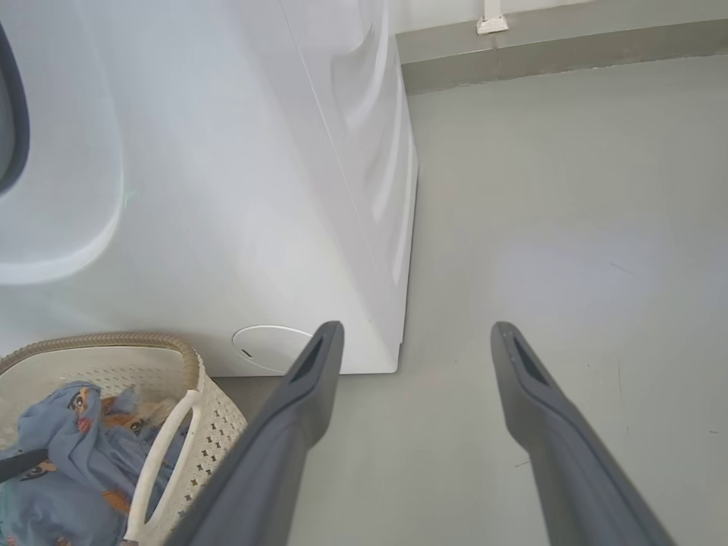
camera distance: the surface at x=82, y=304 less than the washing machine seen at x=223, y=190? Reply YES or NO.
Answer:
NO
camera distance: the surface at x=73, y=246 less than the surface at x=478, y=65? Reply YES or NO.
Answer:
YES
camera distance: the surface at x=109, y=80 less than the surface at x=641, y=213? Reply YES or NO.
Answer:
YES
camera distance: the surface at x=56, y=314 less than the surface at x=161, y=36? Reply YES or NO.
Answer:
NO
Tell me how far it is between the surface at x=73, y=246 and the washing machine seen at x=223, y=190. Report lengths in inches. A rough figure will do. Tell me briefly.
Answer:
I'd say 7 inches.
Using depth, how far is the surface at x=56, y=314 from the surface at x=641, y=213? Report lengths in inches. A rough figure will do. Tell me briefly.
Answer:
Just about 28 inches.
